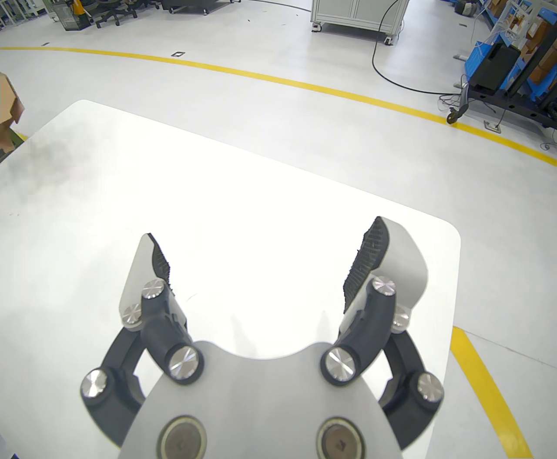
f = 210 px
- Tell which is farther away: the spot at (218, 231) or the spot at (129, 107).
- Comparing the spot at (129, 107) and the spot at (218, 231), the more distant object is the spot at (129, 107).
- How far are the spot at (377, 207) and the spot at (218, 231) from each other (mm)? A rough figure will do.
- The segment joining the spot at (377, 207) and the spot at (218, 231) has a length of 281 millimeters.
- What is the distance between the spot at (112, 368) and the spot at (111, 151), measured point to point (mm)? A rough figure will do.
- In the real scene, the spot at (112, 368) and the spot at (111, 151) are separated by 540 millimeters, point to point.
